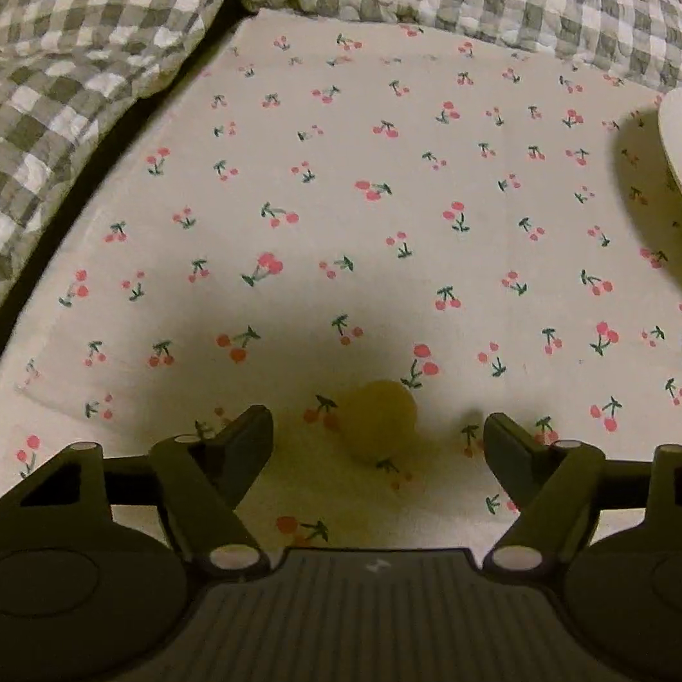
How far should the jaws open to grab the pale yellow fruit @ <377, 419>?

I'd estimate 1.1 inches.

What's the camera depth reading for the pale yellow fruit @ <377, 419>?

Maybe 6.0 inches.

